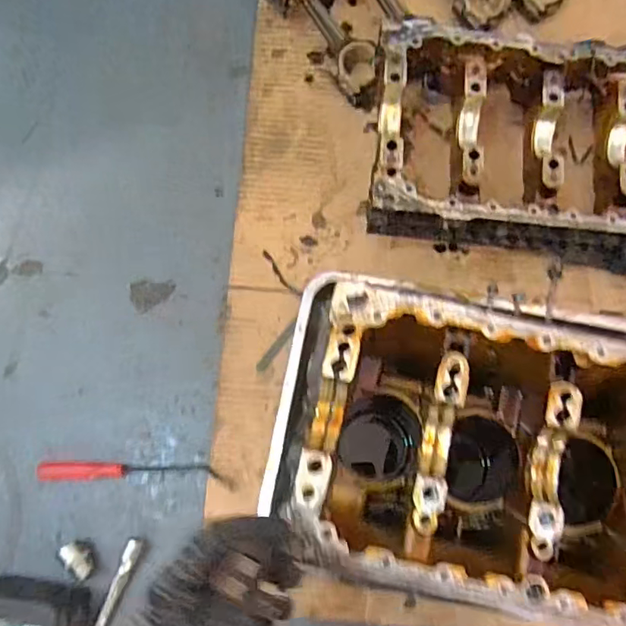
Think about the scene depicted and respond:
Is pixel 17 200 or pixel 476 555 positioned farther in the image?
pixel 17 200

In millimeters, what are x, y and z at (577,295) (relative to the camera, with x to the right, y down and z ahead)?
(339, -19, 671)

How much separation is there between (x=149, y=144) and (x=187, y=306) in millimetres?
232

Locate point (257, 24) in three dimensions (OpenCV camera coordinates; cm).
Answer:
(-7.0, -38.4, 81.5)

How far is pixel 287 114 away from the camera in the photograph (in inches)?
30.21

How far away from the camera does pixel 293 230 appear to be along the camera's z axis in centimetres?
71.3

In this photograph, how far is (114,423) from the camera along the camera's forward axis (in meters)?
0.660

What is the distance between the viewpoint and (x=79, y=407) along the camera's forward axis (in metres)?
0.670

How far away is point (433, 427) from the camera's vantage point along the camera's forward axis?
43.8cm

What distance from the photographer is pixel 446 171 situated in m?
0.705

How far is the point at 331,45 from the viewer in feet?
2.581

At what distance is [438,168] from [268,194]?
219mm

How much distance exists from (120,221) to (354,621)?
576mm

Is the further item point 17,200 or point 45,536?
point 17,200

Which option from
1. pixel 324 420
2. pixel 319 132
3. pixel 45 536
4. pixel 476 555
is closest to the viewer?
pixel 324 420

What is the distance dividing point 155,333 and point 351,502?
345 mm

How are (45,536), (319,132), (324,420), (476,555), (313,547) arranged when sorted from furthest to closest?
(319,132) > (45,536) > (476,555) > (324,420) > (313,547)

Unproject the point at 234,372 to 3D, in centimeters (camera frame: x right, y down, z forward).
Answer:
(-9.4, 7.7, 66.6)

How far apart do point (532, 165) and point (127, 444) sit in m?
0.601

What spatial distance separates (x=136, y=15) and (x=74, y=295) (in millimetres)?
405

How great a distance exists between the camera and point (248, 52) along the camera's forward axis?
31.62 inches

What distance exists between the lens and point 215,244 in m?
0.720

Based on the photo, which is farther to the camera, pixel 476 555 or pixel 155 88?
pixel 155 88
